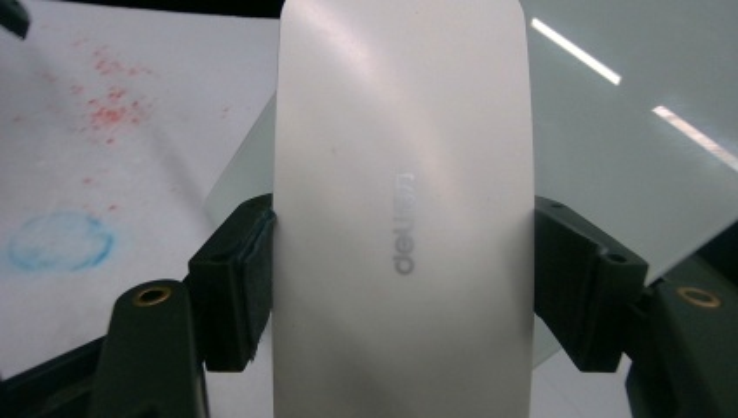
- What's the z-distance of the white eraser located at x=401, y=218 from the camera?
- 0.090 m
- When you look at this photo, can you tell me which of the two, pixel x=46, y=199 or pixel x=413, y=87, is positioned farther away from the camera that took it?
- pixel x=46, y=199
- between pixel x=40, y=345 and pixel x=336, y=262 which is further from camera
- pixel x=40, y=345
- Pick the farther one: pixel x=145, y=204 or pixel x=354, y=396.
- pixel x=145, y=204
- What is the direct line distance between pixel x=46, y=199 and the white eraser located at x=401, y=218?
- 0.256 m
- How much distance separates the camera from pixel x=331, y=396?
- 0.094 m
